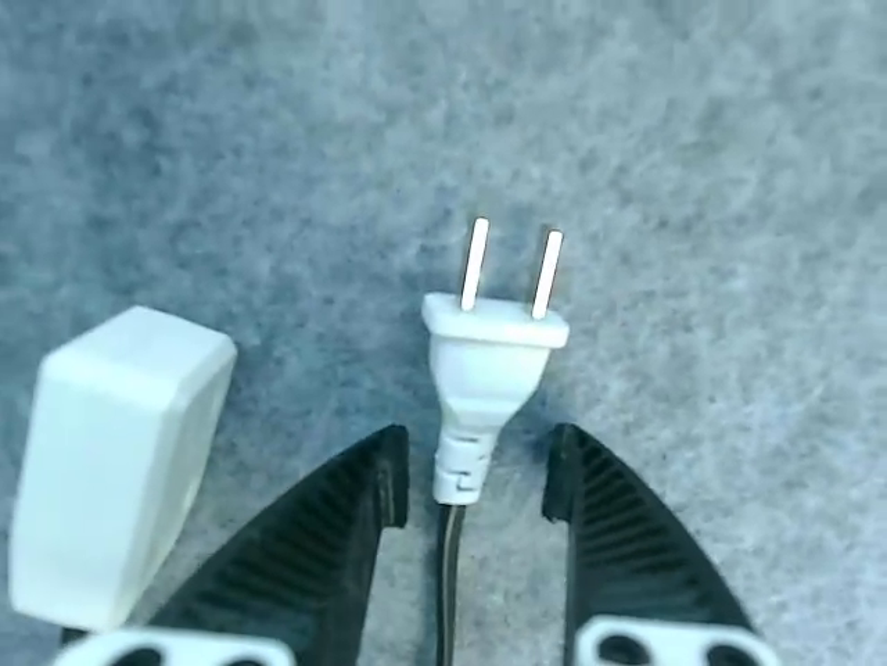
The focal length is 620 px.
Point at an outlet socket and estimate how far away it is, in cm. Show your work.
Location: (118, 472)
Opposite edges: (62, 625), (153, 310)
Size in the image = sqrt((153 - 62)^2 + (625 - 310)^2) = 328 px
Real size: about 5.2 cm
Depth = focal length * real size / size in the image = 620 * 5.2 / 328 = 9.8 cm
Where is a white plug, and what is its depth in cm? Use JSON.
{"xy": [495, 362], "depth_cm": 10.2}
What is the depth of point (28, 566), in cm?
9.6
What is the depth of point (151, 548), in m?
0.10
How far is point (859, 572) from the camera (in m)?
0.12
